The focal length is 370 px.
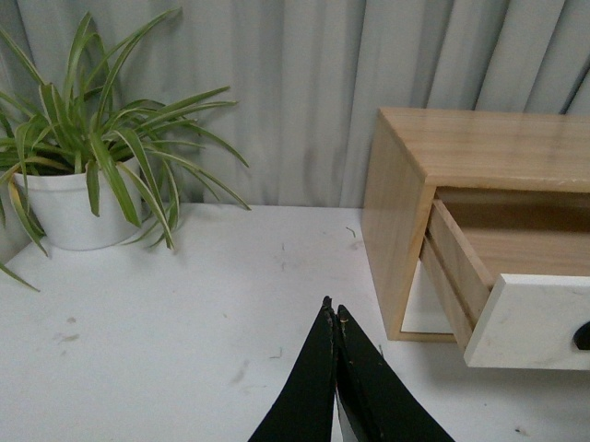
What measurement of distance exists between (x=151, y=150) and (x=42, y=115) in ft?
0.471

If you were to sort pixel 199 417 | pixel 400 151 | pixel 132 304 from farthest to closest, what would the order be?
pixel 132 304 > pixel 400 151 > pixel 199 417

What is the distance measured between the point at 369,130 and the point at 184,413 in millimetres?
481

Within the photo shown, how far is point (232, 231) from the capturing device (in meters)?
0.626

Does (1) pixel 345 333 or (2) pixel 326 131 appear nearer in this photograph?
(1) pixel 345 333

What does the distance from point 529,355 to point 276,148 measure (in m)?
0.500

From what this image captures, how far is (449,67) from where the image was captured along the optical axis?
54.8 centimetres

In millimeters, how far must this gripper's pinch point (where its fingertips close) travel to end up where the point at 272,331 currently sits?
352

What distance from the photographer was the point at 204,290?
1.624 ft

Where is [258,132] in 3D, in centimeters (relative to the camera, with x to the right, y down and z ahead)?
(-6.3, -16.2, 63.3)

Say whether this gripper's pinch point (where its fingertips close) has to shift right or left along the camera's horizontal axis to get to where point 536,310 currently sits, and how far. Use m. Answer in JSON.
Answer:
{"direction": "right", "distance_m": 0.140}

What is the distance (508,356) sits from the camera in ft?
0.813

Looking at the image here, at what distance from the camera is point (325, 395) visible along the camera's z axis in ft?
0.218

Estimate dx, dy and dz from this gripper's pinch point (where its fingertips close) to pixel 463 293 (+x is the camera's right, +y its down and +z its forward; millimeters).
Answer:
(116, 28, 170)

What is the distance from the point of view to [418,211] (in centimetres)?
33.9

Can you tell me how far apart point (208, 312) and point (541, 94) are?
0.588 meters

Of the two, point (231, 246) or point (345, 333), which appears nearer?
point (345, 333)

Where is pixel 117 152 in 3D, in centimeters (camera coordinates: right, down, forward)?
(-25.8, -10.8, 53.2)

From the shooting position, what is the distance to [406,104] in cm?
58.1

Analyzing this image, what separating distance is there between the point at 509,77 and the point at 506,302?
45.9 centimetres

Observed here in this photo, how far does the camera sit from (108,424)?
0.335 m

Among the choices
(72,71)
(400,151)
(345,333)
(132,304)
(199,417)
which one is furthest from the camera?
(72,71)

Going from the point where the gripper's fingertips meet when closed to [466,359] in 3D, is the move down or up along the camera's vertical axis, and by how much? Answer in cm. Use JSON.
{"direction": "down", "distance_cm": 7.2}

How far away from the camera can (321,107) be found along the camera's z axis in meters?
0.599

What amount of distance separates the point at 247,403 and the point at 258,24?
20.00 inches

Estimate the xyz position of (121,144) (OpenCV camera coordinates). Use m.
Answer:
(-0.252, -0.119, 0.530)
